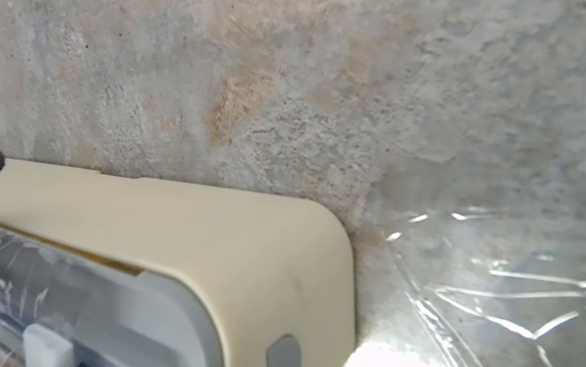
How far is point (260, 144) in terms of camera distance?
5.88 inches

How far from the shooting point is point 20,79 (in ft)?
0.745

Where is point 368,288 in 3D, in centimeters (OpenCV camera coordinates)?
(2.1, 2.9, 13.9)

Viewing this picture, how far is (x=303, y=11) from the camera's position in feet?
0.428

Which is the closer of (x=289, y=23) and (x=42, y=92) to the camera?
(x=289, y=23)

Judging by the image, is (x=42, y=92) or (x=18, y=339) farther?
(x=42, y=92)

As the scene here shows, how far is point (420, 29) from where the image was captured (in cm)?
11.5

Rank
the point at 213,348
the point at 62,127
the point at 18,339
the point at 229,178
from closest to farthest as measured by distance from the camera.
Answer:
1. the point at 213,348
2. the point at 18,339
3. the point at 229,178
4. the point at 62,127

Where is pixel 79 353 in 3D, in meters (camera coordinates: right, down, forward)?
(-0.052, 0.038, 0.107)

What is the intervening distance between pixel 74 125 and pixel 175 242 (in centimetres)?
12.9

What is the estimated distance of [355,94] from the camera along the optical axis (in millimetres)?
128

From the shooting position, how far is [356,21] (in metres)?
0.123

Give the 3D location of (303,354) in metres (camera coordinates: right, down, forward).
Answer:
(0.002, 0.039, 0.114)

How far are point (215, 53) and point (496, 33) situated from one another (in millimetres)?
84

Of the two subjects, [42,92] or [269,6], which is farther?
[42,92]

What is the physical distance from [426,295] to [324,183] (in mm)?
40

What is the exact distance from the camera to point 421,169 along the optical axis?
12.3 cm

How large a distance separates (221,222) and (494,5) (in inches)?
3.12

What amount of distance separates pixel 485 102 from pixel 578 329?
0.170 ft

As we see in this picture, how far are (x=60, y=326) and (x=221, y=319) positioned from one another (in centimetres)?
4.9

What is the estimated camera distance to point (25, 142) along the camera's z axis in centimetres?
23.8

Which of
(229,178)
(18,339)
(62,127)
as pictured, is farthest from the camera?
(62,127)

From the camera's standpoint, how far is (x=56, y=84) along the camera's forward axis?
0.208m
